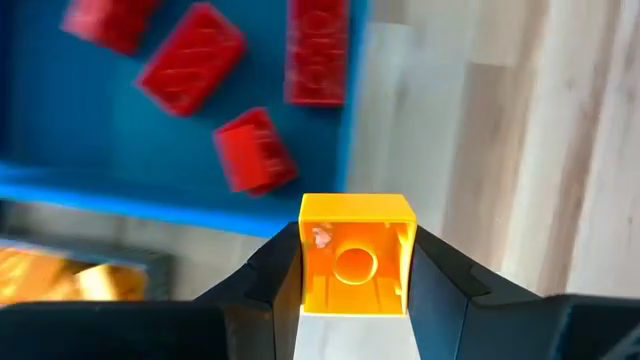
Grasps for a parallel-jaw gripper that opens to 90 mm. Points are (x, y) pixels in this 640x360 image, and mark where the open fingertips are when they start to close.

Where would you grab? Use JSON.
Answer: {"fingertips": [[225, 165], [298, 135]]}

